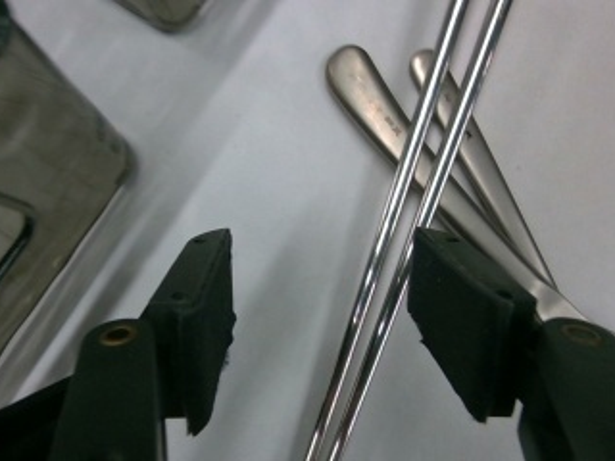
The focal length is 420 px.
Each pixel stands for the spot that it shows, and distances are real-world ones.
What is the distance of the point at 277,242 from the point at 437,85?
3.29 inches

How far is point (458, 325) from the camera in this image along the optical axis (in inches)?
3.20

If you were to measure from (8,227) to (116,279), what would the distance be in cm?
4.6

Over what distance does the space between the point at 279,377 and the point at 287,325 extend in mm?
17

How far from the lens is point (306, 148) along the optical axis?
0.15m

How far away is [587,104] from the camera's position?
16.0 cm

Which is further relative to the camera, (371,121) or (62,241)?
(371,121)

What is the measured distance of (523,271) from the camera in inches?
5.47

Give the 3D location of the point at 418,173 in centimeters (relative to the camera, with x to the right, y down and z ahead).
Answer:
(4.0, -2.0, 15.3)

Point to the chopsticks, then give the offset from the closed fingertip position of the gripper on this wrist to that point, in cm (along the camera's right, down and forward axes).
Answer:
(394, 289), offset (2.6, 1.3, 3.3)

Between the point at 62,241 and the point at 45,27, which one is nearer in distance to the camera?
the point at 62,241

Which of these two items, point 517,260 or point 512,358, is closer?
point 512,358

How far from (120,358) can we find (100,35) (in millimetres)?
142

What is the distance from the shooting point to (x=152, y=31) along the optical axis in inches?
6.12

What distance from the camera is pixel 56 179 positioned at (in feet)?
0.35

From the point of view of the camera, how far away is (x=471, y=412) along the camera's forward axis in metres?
0.08

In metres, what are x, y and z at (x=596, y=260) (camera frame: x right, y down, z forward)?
(0.102, 0.011, 0.152)

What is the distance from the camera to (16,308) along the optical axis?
12.3 centimetres
